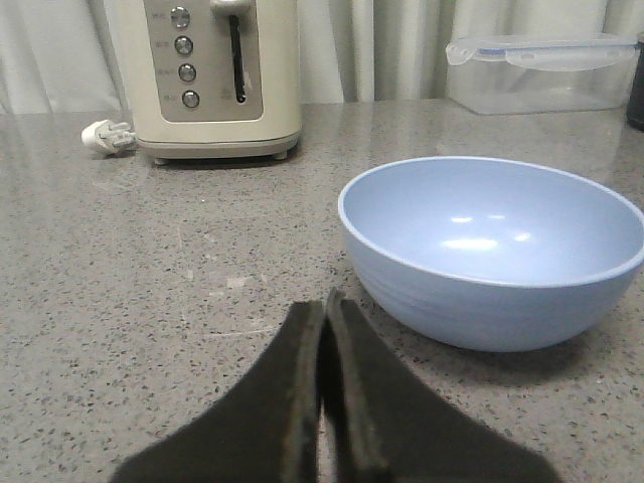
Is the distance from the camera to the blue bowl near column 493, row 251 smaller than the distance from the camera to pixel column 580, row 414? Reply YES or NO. NO.
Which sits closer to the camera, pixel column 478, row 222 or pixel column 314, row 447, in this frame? Pixel column 314, row 447.
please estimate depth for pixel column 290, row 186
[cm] Approximately 40.1cm.
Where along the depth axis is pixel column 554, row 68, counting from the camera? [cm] Approximately 56.0cm.
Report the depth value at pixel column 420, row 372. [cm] Approximately 21.0cm.
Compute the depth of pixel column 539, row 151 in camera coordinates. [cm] Approximately 47.0cm.
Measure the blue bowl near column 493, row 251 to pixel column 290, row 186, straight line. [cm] Approximately 17.7cm.
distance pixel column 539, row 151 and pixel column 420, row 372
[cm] Approximately 33.4cm.
